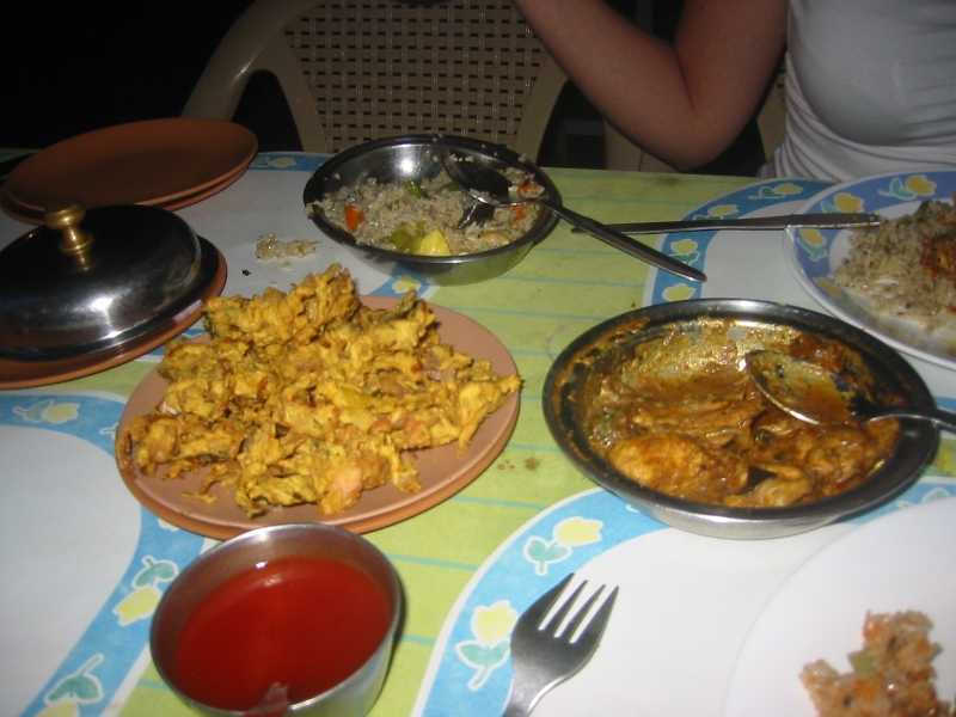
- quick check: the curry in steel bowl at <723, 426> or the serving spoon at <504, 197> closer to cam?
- I'd say the curry in steel bowl.
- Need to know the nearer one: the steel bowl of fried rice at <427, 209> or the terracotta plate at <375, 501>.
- Looks like the terracotta plate.
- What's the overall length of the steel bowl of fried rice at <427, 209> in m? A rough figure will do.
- 0.15 meters.
